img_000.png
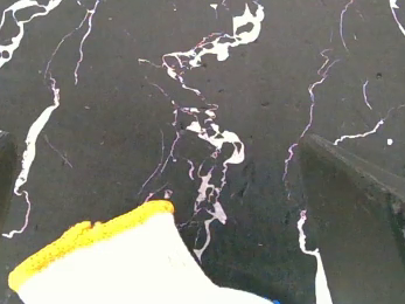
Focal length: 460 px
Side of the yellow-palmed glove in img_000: left.
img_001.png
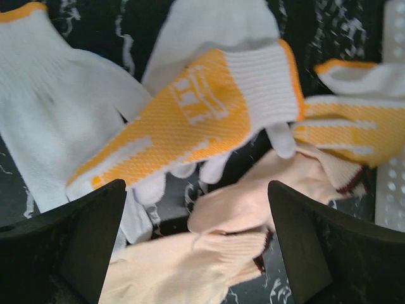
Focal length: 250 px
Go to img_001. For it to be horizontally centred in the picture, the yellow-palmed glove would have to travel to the left.
